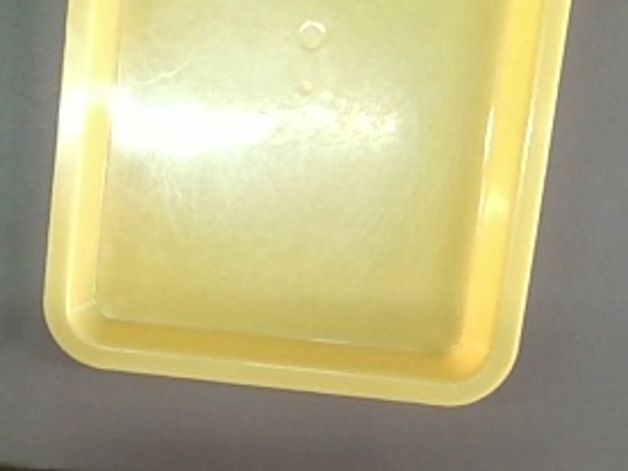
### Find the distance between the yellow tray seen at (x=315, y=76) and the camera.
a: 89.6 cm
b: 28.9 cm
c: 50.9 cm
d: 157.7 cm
c

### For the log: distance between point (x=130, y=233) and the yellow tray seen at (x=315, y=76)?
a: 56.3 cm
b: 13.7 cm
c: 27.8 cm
b

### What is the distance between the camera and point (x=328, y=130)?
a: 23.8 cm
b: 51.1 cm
b

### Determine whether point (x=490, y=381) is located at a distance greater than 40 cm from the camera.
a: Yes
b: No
a

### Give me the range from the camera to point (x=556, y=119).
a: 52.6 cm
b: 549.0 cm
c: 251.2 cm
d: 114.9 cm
a

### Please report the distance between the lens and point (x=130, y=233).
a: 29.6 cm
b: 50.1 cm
b

